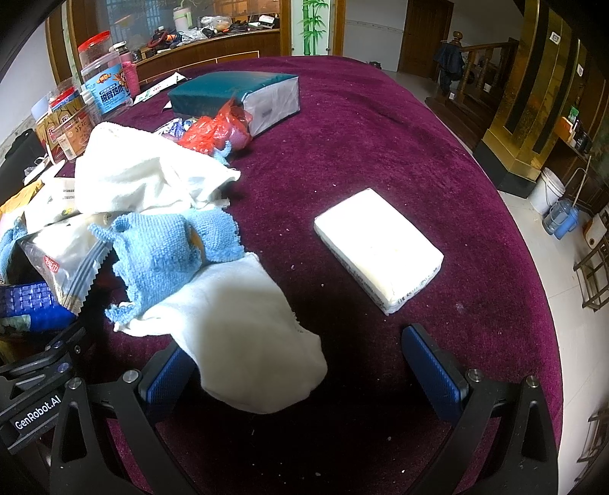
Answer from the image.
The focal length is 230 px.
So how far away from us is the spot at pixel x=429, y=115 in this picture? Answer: around 0.261 m
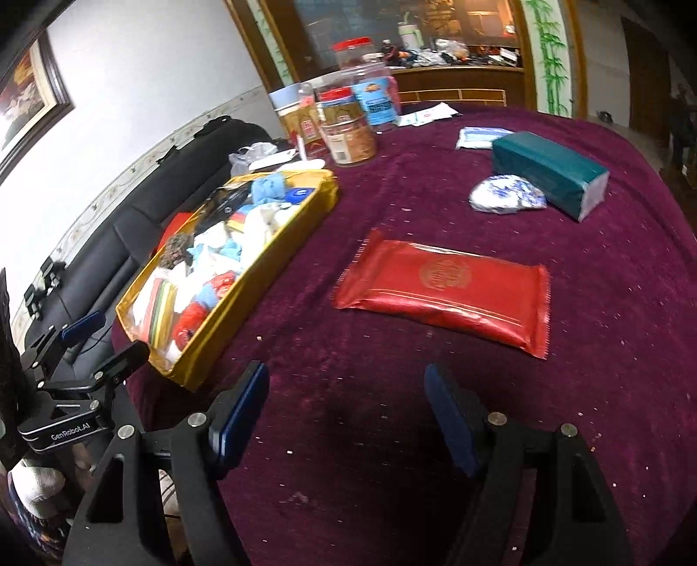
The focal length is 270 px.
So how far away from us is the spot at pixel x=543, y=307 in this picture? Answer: around 0.159 m
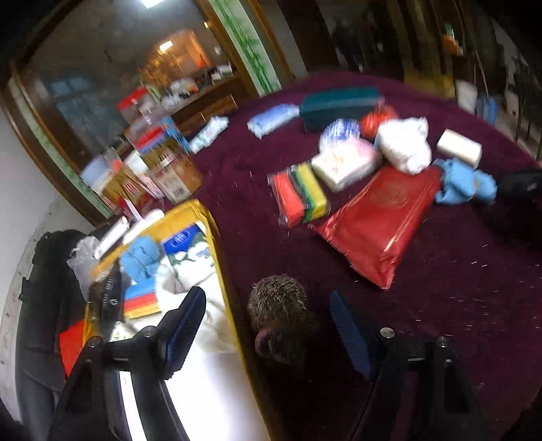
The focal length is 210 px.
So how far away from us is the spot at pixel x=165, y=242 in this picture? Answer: around 0.257 m
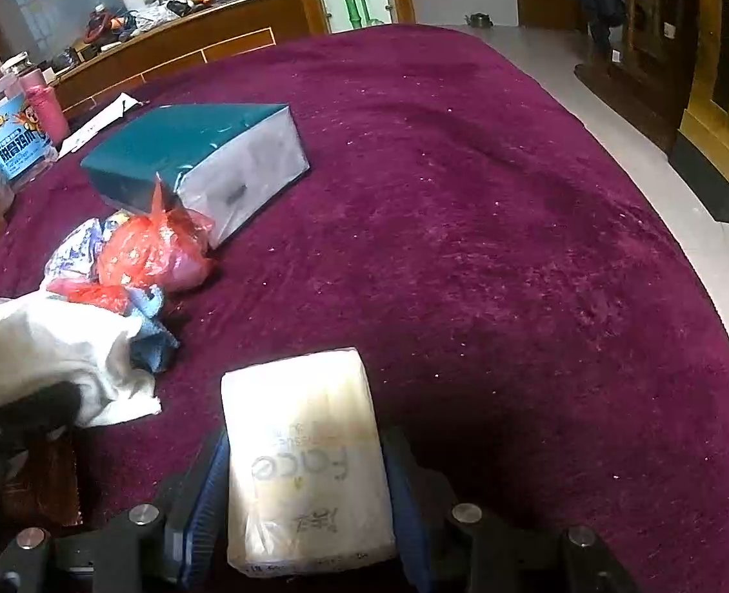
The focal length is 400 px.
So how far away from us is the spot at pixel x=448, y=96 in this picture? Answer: around 0.303 m
